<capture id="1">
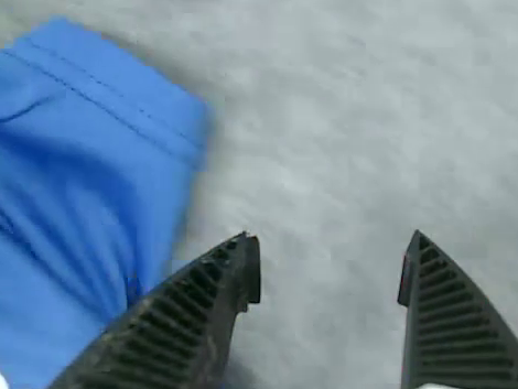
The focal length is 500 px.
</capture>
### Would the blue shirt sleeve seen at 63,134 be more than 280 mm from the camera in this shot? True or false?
False

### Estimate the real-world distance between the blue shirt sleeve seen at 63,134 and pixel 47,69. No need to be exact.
About 22 mm

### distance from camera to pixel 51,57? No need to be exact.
About 165 mm

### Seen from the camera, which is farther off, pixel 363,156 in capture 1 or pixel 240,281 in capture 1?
Pixel 363,156 in capture 1

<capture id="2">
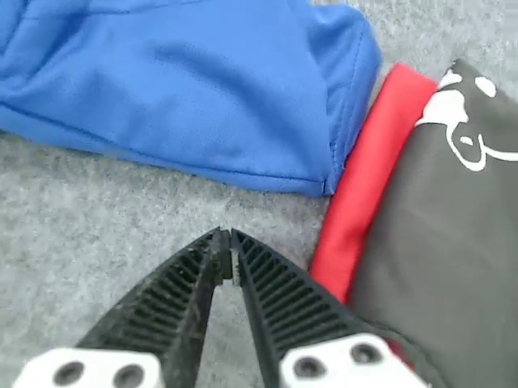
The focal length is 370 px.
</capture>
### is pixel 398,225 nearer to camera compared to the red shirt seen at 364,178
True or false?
True

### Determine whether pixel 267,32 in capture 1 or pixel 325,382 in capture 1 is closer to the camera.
Pixel 267,32 in capture 1

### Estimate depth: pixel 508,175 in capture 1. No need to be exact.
About 176 mm

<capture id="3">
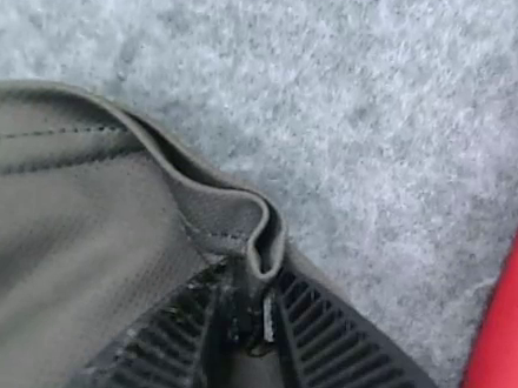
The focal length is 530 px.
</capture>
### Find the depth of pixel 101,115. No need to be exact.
About 117 mm

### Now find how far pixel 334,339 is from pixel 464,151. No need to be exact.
About 60 mm

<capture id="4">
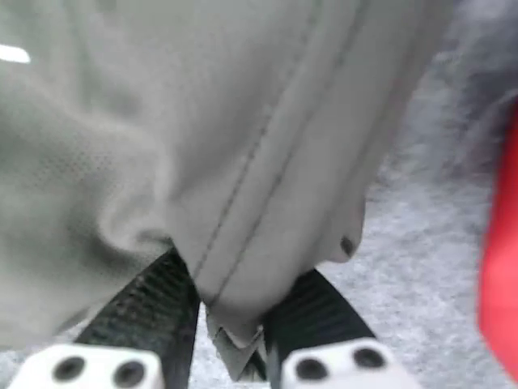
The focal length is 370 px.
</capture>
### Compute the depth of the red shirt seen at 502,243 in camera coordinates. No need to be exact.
About 106 mm

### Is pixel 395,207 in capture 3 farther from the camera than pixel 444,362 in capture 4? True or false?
False

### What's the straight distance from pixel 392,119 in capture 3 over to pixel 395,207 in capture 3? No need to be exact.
About 22 mm

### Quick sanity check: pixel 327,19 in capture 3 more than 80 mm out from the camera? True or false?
True

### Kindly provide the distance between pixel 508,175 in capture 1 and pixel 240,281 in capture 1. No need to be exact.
About 111 mm

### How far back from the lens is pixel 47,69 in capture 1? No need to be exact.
About 166 mm

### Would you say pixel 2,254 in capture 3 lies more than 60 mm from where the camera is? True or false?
True

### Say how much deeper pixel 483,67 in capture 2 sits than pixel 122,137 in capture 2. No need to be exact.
About 108 mm

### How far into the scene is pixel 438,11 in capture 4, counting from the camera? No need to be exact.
About 81 mm

